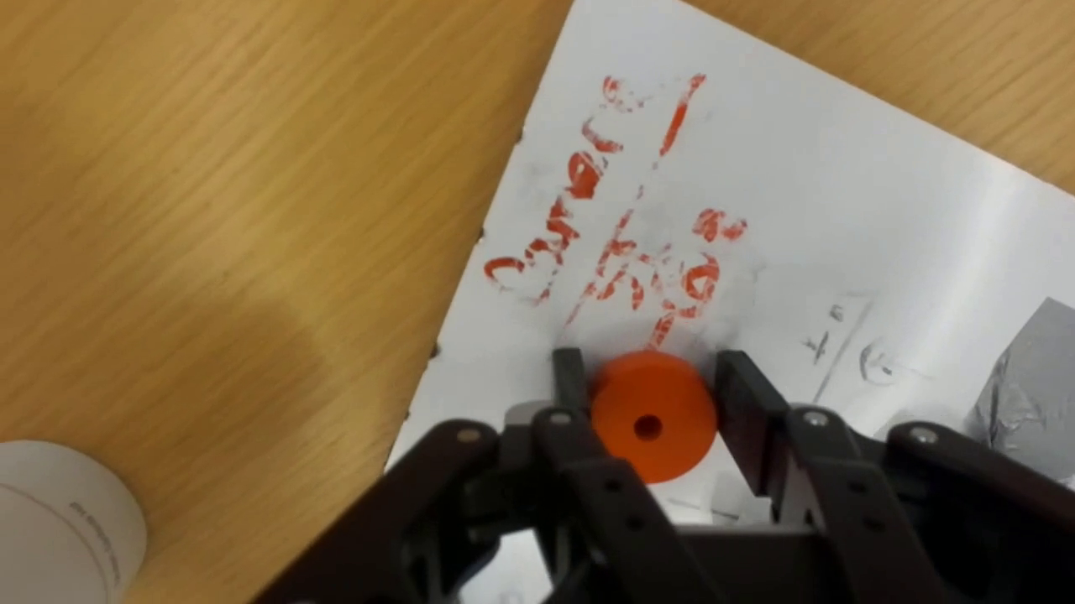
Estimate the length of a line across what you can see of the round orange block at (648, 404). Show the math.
True span ≈ 3.7 cm
Edge pixels: (617, 357), (691, 468)
Apparent span = sqrt((691 - 617)^2 + (468 - 357)^2) = 133 px
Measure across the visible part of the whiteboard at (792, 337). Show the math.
True span ≈ 15.2 cm
Edge pixels: (488, 215), (969, 409)
Apparent span = sqrt((969 - 488)^2 + (409 - 215)^2) = 519 px
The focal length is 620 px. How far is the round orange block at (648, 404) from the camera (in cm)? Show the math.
Depth = focal length * true span / apparent span = 620 * 3.7 / 133 = 17.2 cm
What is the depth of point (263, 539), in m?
0.195
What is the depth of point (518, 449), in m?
0.124
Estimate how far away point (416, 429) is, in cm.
18.1
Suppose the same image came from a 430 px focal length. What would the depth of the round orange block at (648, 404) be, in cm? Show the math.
Depth = focal length * true span / apparent span = 430 * 3.7 / 133 = 12.0 cm
